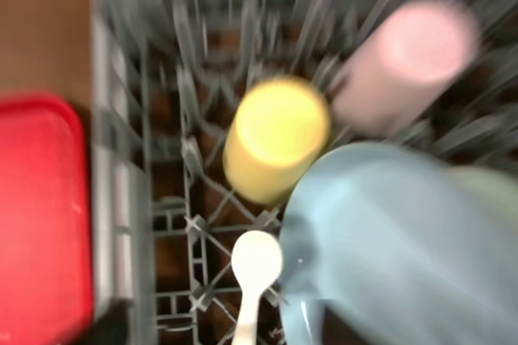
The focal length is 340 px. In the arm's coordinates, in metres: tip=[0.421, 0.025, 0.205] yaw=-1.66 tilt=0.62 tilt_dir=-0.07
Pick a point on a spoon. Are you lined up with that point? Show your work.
Spoon: at (250, 285)
Spot straight below the gripper: (223, 274)
Error right in the picture: about 0.018 m
Error up in the picture: about -0.003 m
Picture right, in the arm's axes = (cos(yaw), sin(yaw)) = (cos(-1.66), sin(-1.66)) = (-0.089, -0.996)
Picture up, in the arm's axes = (-sin(yaw), cos(yaw)) = (0.996, -0.089)
Move = error right * picture right + error up * picture up = 0.018 * (-0.089, -0.996) + (-0.003) * (0.996, -0.089) = (-0.005, -0.018) m
Target = tip + move = (0.421, 0.025) + (-0.005, -0.018) = (0.416, 0.007) m
Length of the move = sqrt((-0.005)^2 + (-0.018)^2) = 0.019 m
Lined up (within 0.02 m)? 0.019 < 0.02, so yes
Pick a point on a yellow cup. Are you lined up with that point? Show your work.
Yellow cup: at (276, 133)
Spot straight below the gripper: (223, 274)
Error right in the picture: about 0.032 m
Error up in the picture: about 0.089 m
Picture right, in the arm's axes = (cos(yaw), sin(yaw)) = (cos(-1.66), sin(-1.66)) = (-0.089, -0.996)
Picture up, in the arm's axes = (-sin(yaw), cos(yaw)) = (0.996, -0.089)
Move = error right * picture right + error up * picture up = 0.032 * (-0.089, -0.996) + 0.089 * (0.996, -0.089) = (0.086, -0.040) m
Target = tip + move = (0.421, 0.025) + (0.086, -0.040) = (0.507, -0.015) m
Length of the move = sqrt(0.086^2 + (-0.040)^2) = 0.095 m
Lined up (within 0.02 m)? 0.095 >= 0.02, so no
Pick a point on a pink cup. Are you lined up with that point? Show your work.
Pink cup: at (405, 58)
Spot straight below the gripper: (223, 274)
Error right in the picture: about 0.111 m
Error up in the picture: about 0.136 m
Picture right, in the arm's axes = (cos(yaw), sin(yaw)) = (cos(-1.66), sin(-1.66)) = (-0.089, -0.996)
Picture up, in the arm's axes = (-sin(yaw), cos(yaw)) = (0.996, -0.089)
Move = error right * picture right + error up * picture up = 0.111 * (-0.089, -0.996) + 0.136 * (0.996, -0.089) = (0.126, -0.123) m
Target = tip + move = (0.421, 0.025) + (0.126, -0.123) = (0.547, -0.098) m
Length of the move = sqrt(0.126^2 + (-0.123)^2) = 0.176 m
Lined up (within 0.02 m)? 0.176 >= 0.02, so no
